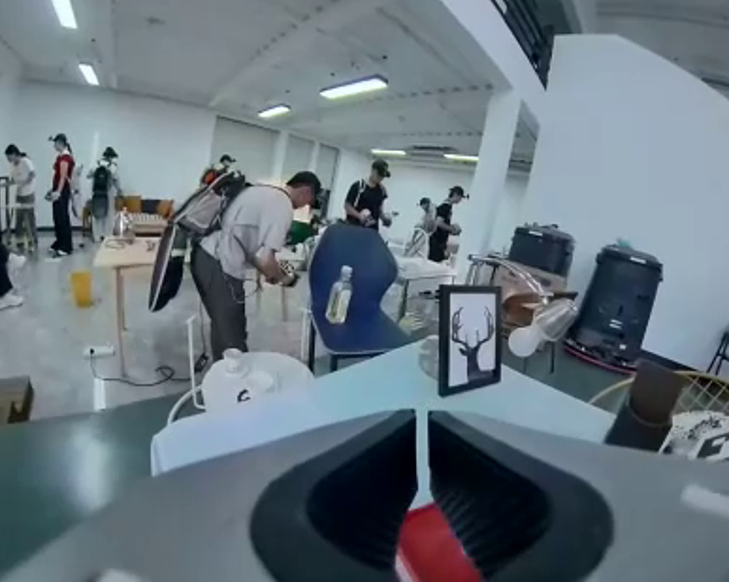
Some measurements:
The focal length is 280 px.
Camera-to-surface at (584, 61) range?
1.91 m.
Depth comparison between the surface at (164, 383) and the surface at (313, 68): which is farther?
The surface at (313, 68).
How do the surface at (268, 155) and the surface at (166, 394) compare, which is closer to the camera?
The surface at (166, 394).
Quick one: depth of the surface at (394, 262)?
1.34 m.
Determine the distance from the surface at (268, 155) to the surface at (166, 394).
4.43 m.
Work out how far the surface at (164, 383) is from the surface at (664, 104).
4.61 m.
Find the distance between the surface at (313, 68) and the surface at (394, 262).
3.10 m.
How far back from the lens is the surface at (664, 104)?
1.45 m.
